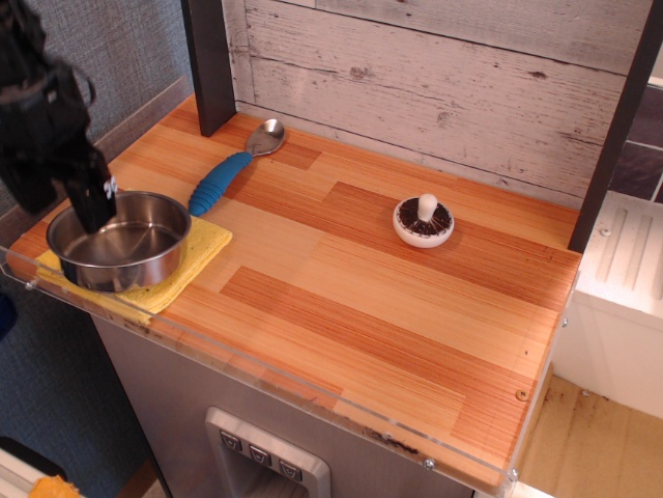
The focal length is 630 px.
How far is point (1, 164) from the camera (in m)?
0.424
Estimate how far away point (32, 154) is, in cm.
40.1
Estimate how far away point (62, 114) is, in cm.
40.3
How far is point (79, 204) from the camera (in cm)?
41.3
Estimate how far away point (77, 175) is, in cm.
40.7
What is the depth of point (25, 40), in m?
0.358
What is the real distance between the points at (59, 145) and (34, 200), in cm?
6.9
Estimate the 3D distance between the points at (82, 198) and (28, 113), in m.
0.060
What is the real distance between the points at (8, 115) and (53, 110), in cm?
2.6
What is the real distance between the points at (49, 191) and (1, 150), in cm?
4.7
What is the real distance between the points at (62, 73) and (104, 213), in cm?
9.8
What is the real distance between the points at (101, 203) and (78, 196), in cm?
3.0
